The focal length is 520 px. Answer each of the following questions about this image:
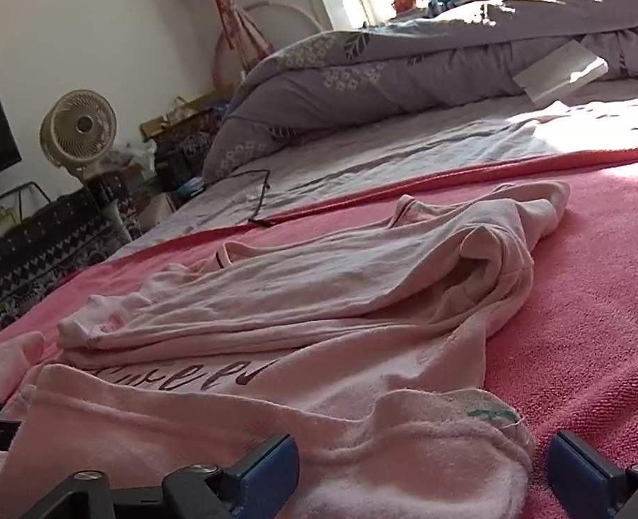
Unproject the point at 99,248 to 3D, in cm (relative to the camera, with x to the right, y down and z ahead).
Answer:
(-78.6, -5.3, 176.0)

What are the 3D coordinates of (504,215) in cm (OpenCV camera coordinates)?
(9.8, -2.5, 26.8)

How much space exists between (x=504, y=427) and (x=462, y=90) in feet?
3.031

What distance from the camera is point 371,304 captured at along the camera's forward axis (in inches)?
10.49

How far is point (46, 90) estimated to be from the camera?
1.925 meters

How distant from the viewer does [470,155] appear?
59.8 centimetres

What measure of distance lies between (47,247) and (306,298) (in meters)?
1.568

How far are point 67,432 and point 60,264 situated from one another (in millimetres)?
1671

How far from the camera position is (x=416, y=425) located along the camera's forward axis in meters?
0.137

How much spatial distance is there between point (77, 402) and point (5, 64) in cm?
215.7

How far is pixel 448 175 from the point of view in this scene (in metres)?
0.489

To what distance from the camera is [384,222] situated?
17.15 inches

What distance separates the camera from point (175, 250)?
0.683 metres

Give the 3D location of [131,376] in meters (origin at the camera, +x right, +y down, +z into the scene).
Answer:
(-0.126, 0.073, 0.327)

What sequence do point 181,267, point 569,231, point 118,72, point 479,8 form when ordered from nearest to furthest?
point 569,231 < point 181,267 < point 479,8 < point 118,72

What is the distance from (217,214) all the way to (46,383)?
668 millimetres

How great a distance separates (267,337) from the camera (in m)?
0.284

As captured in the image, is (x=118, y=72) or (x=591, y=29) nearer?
(x=591, y=29)

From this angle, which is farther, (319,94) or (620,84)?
(319,94)

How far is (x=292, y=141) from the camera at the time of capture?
48.27 inches

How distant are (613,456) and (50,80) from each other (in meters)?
2.362

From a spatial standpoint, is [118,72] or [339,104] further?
[118,72]

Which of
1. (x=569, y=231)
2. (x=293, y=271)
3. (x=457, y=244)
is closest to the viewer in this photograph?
(x=457, y=244)
